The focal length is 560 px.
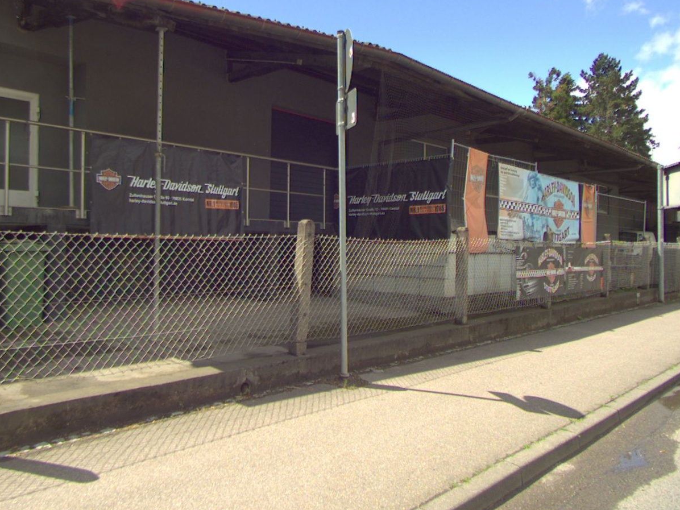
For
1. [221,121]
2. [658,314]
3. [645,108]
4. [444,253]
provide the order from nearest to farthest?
[444,253]
[221,121]
[658,314]
[645,108]

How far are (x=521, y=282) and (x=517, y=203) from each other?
9.81 ft

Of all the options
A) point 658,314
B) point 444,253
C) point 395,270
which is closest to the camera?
point 444,253

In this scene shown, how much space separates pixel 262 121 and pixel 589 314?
24.1 feet

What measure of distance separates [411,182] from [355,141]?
4.64 meters

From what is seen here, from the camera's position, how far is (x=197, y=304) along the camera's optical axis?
915cm

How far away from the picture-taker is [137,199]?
25.9 ft

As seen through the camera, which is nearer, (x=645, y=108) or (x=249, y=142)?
(x=249, y=142)

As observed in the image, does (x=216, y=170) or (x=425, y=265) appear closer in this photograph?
(x=216, y=170)

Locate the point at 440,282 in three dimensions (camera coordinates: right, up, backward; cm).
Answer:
(164, -45, -986)

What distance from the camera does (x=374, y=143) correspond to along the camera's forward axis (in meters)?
15.1

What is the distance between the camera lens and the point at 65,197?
9125mm

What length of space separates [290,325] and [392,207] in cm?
354

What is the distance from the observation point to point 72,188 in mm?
9221

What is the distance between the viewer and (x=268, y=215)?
1216 centimetres

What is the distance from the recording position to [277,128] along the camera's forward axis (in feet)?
41.9

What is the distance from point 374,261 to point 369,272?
23 centimetres

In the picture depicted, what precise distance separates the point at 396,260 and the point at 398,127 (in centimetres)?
641

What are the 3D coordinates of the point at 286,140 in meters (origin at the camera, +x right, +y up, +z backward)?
(-1.26, 2.56, -13.03)

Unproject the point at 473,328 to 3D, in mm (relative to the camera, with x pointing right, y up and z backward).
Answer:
(1771, -954, -8016)

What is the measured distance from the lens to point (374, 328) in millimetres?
7782

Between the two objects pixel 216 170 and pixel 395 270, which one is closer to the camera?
pixel 216 170

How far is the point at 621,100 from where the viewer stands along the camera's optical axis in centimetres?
6809
